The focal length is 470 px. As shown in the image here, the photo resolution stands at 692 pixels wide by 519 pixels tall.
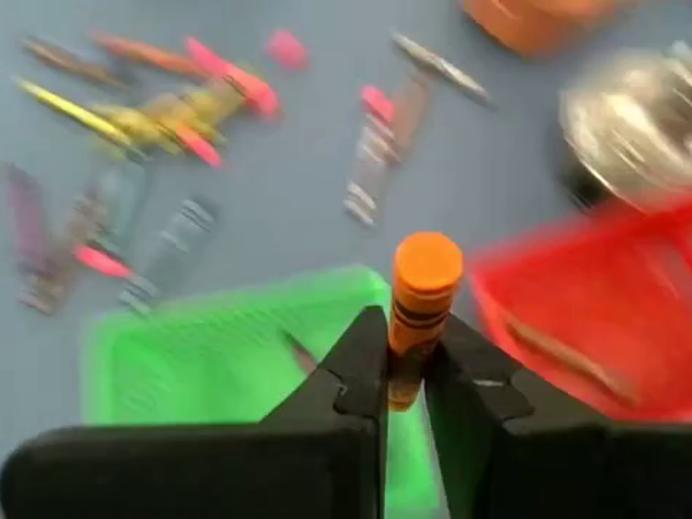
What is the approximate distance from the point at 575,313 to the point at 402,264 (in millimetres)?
262

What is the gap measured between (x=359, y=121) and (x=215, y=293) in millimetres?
163

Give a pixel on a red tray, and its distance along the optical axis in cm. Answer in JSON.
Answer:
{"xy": [649, 312], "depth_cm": 28.9}

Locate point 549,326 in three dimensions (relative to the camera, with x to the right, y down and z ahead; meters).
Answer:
(0.127, 0.042, 0.288)

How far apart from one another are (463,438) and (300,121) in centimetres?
31.1

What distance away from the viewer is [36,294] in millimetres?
305

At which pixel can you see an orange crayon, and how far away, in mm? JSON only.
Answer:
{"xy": [420, 294], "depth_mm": 69}

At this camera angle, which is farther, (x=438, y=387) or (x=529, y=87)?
(x=529, y=87)

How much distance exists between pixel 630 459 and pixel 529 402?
0.028 meters

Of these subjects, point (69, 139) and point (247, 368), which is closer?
point (247, 368)

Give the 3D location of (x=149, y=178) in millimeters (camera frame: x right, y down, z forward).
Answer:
(-140, -58, 336)

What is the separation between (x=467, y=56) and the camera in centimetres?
37.1

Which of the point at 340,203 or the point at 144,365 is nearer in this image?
the point at 144,365

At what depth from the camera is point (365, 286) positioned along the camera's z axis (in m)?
0.245

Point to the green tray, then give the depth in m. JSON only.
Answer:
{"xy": [218, 346], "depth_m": 0.279}

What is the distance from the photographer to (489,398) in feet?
0.213

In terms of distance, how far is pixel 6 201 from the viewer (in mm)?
332

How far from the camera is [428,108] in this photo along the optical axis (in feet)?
1.159

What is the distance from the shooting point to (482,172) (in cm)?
33.2

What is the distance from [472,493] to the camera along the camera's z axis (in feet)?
0.236
